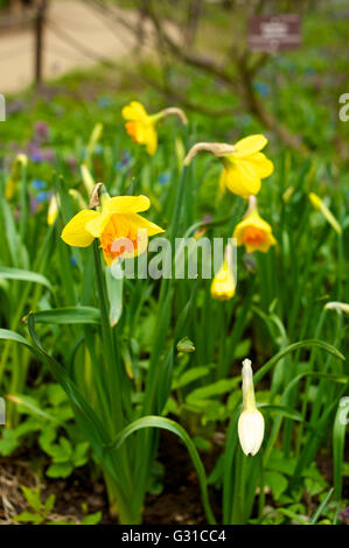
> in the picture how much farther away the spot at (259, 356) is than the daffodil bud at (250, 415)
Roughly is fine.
about 2 feet
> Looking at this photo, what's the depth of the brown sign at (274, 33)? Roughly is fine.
about 8 feet
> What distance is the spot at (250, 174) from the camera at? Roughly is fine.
about 4 feet
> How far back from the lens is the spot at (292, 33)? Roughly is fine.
about 8 feet
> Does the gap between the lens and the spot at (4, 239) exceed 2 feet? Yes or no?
yes
